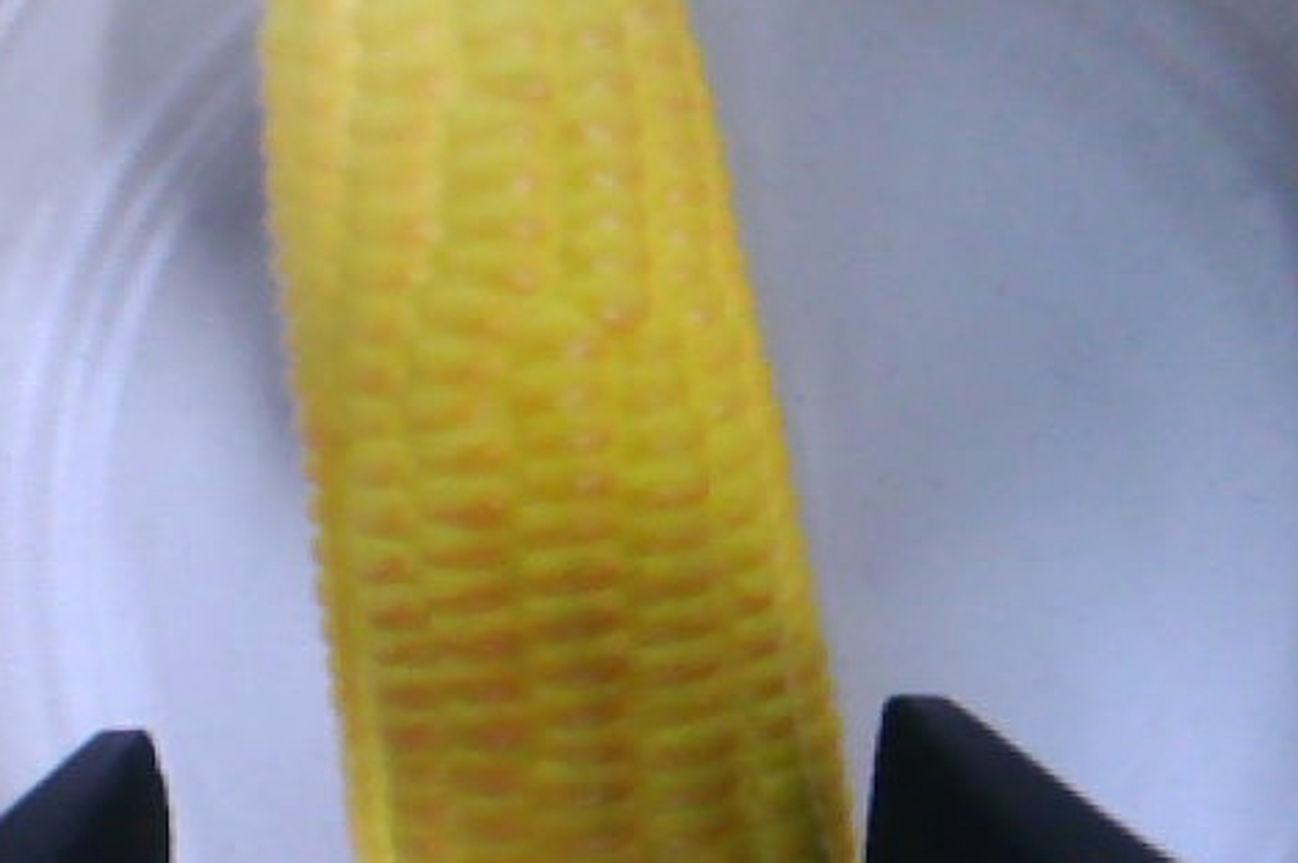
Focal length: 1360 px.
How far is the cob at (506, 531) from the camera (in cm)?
12.2
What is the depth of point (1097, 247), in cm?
15.0
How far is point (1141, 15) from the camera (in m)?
0.143
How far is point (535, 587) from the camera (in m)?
0.111
